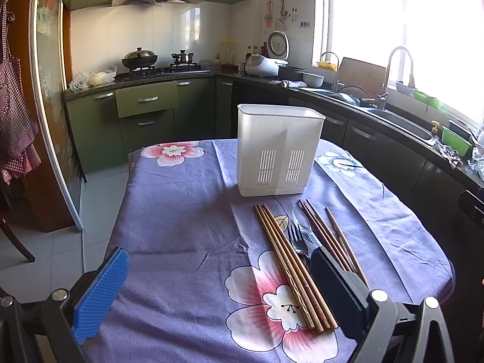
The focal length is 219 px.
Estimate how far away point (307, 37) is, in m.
1.367
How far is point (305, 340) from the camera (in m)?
0.187
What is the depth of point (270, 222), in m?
0.344
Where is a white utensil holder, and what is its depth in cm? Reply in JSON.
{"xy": [280, 151], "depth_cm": 35.0}
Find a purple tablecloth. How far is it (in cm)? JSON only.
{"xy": [186, 226], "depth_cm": 33.7}
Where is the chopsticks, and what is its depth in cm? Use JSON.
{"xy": [292, 269], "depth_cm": 26.7}
